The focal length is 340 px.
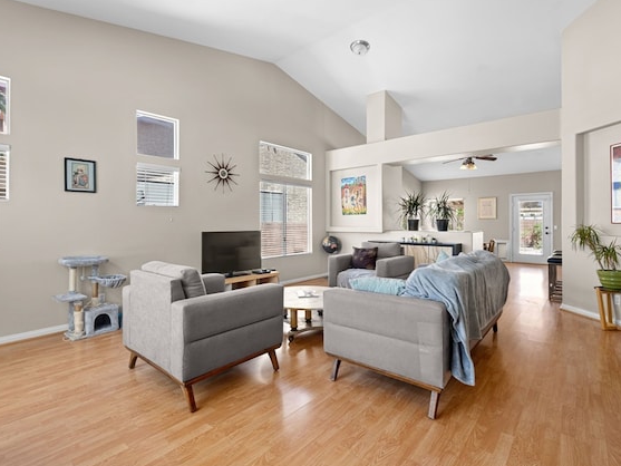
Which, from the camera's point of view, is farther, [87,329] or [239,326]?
[87,329]

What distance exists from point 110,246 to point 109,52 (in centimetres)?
248

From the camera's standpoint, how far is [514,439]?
194cm

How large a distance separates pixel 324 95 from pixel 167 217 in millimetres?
4184

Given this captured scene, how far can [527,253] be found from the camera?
937 cm

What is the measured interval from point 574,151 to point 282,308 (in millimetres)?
4361

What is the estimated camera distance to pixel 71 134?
408 centimetres

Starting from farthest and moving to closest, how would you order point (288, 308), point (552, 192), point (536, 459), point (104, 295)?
point (552, 192) > point (104, 295) > point (288, 308) > point (536, 459)

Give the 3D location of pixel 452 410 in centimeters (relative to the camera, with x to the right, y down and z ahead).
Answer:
(96, 119, 225)

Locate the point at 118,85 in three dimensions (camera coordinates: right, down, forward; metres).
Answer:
(-2.49, -1.93, 4.44)

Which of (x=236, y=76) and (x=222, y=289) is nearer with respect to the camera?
(x=222, y=289)

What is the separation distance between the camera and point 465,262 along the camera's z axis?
286 cm

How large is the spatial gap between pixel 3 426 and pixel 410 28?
610 cm

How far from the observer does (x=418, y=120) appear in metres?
7.44

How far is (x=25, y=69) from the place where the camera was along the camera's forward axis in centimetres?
377

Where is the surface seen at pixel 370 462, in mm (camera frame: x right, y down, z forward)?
(323, 1214, 1805)

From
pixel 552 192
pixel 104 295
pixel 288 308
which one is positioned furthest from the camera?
pixel 552 192

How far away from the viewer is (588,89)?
13.3ft

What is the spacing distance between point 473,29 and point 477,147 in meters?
1.73

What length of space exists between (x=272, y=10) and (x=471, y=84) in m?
3.60

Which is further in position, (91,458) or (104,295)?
(104,295)

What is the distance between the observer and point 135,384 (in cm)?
275

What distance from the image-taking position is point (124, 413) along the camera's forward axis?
7.68 feet
